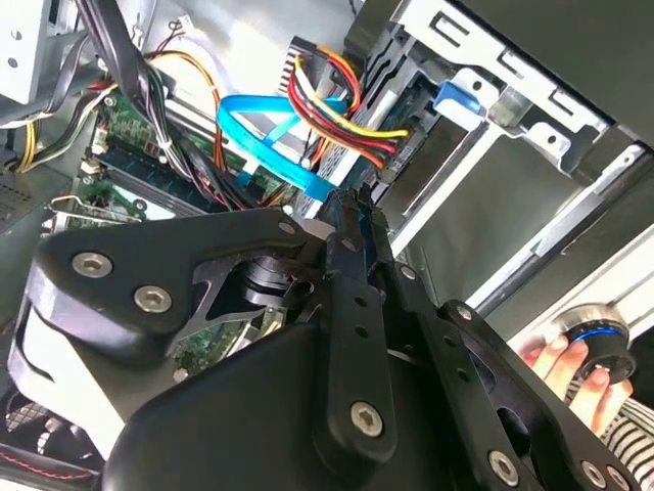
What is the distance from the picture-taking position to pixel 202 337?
424mm

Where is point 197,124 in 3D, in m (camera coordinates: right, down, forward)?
(-0.097, -0.091, 0.309)

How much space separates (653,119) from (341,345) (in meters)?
0.129

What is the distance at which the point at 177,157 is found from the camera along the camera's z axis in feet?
0.811

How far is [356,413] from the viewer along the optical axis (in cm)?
6.3

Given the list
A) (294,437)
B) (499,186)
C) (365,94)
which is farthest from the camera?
(499,186)

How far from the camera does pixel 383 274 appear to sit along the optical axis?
126 millimetres

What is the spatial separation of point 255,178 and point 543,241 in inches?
8.15

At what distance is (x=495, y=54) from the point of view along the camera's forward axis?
12.5 centimetres

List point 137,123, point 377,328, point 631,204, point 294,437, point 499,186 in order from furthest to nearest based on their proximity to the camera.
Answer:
point 137,123, point 499,186, point 631,204, point 377,328, point 294,437

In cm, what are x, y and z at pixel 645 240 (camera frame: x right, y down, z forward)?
(28.6, -0.2, 35.8)

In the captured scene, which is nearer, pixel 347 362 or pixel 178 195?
pixel 347 362

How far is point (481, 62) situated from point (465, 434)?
0.109 metres

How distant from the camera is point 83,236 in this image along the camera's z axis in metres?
0.073

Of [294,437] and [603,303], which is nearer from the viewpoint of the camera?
[294,437]

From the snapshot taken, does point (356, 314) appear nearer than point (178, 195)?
Yes

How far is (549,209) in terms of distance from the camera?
0.599 feet

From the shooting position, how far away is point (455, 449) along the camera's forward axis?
0.069m

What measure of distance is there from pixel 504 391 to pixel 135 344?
8.6 centimetres

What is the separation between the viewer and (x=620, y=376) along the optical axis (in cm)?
37.8

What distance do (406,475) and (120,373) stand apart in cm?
4.9

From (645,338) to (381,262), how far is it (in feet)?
2.457

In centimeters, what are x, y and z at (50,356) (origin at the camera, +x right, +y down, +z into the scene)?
(-4.6, 1.9, 6.7)
